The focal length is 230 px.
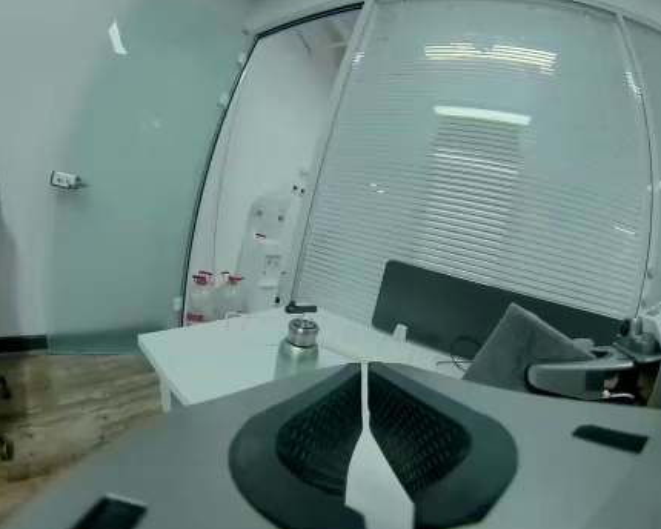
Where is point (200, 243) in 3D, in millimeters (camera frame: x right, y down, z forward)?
(-1078, -163, 1830)

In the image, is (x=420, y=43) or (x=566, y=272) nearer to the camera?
(x=566, y=272)

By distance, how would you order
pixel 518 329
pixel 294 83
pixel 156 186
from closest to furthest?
pixel 518 329
pixel 156 186
pixel 294 83

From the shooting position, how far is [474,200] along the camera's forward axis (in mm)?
653

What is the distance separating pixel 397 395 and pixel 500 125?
0.93 meters

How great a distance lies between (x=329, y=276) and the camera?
917mm

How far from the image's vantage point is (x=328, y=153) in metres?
0.93

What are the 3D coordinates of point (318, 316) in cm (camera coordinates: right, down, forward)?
(-4.3, 18.5, 82.9)

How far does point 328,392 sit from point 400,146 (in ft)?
2.92

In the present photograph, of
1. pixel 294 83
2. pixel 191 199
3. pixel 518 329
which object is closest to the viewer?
pixel 518 329

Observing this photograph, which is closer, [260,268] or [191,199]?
[191,199]

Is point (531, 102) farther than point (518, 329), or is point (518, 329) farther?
point (531, 102)

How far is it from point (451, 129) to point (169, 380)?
3.414 ft

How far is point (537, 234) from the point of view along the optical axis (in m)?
0.55

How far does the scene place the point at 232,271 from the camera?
2.19m

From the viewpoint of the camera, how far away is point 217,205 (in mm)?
1883

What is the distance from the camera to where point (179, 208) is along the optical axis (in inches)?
55.69

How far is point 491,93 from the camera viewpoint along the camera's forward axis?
601 millimetres

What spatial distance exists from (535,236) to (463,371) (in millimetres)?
477

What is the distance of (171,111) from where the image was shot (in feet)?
3.80

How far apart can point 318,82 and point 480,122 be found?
8.652 ft

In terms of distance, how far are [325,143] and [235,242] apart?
1534 mm

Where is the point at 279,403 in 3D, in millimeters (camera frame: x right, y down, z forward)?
(-19, 49, 76)
